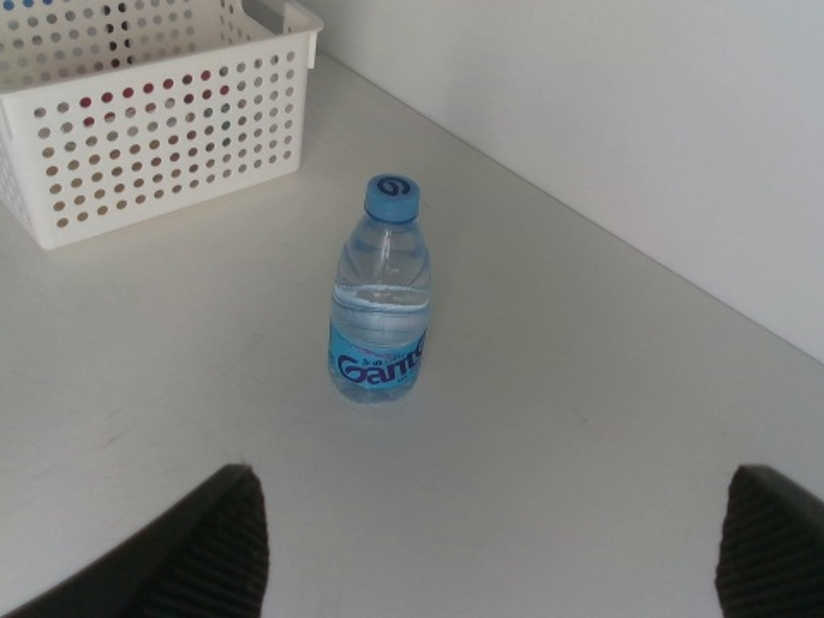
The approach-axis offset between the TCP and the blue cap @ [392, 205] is 33.4 centimeters.
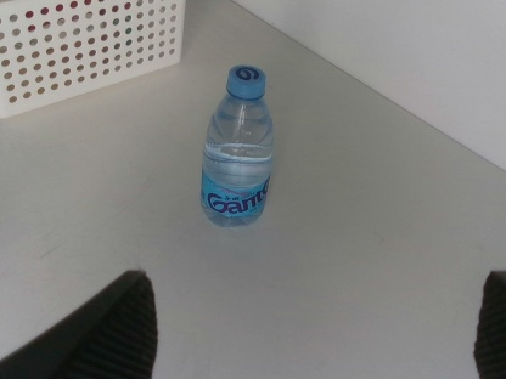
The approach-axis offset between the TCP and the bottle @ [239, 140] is 33.8 centimeters.
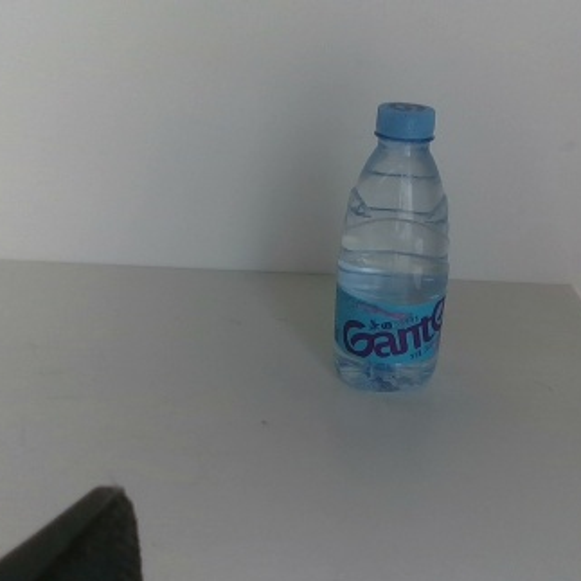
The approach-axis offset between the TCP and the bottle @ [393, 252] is 35.7 centimeters.
